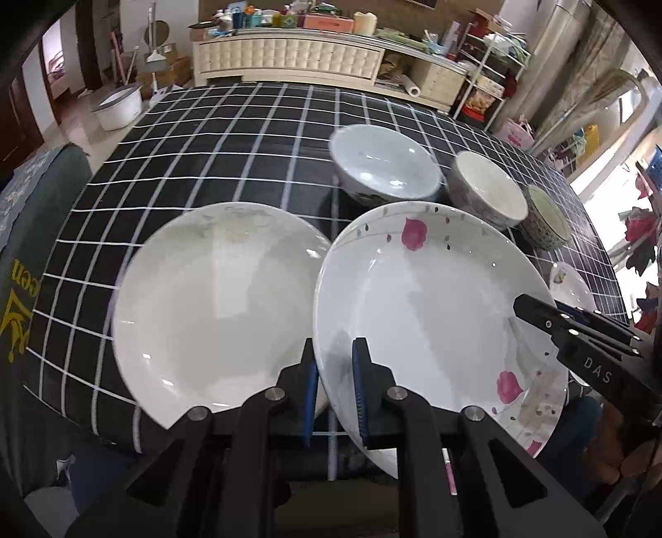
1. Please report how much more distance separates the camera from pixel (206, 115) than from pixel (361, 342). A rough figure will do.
18cm
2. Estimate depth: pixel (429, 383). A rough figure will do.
13cm
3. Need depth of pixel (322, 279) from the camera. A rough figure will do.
11cm
